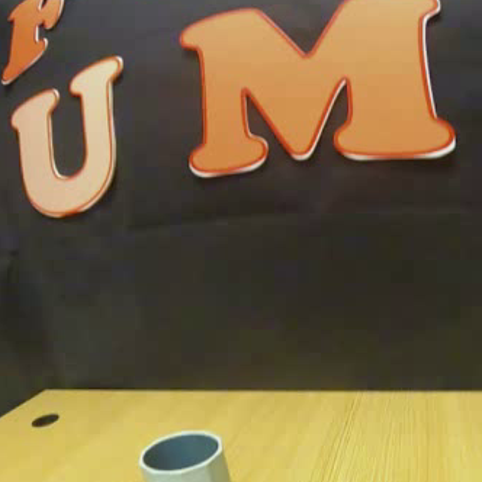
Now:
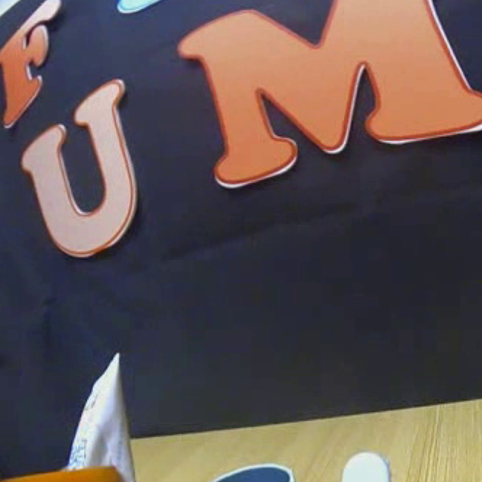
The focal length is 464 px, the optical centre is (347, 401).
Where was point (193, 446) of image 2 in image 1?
[133, 402]
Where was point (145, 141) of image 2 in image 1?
[132, 119]
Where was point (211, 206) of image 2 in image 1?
[180, 188]
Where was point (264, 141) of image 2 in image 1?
[240, 138]
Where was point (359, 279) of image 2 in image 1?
[303, 274]
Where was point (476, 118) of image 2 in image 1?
[435, 145]
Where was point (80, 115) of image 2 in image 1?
[76, 84]
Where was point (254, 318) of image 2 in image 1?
[203, 297]
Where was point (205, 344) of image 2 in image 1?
[155, 315]
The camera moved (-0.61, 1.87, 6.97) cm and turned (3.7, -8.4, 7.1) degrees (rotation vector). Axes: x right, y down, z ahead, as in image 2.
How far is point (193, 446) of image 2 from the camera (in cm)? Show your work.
Match in image 1: (133, 402)
Lens distortion: too large to triangulate
Depth by eye ≈ 66.4 cm
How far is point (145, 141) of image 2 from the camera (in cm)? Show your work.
Match in image 1: (132, 119)
Lens distortion: too large to triangulate
Depth by eye ≈ 53.4 cm
